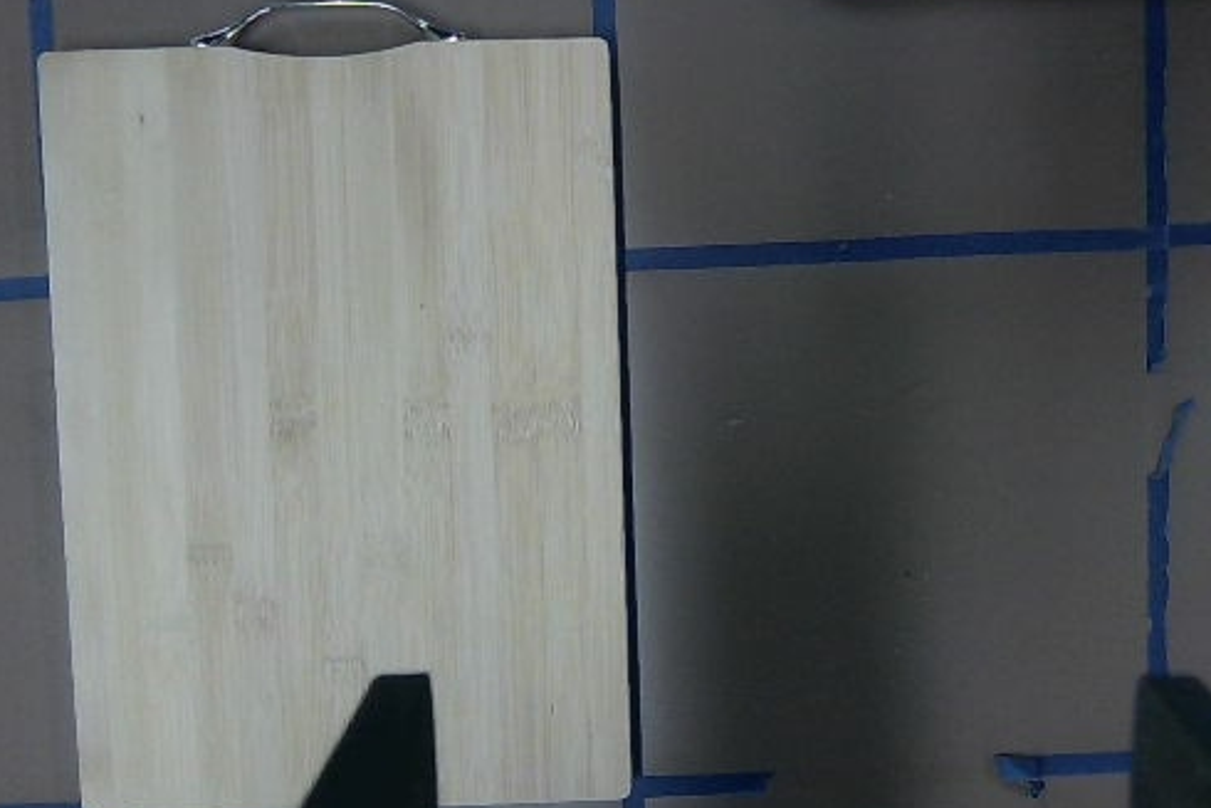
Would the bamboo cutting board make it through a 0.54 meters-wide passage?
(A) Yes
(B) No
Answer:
(A)
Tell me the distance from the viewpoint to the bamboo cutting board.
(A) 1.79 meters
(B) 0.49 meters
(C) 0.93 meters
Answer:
(B)
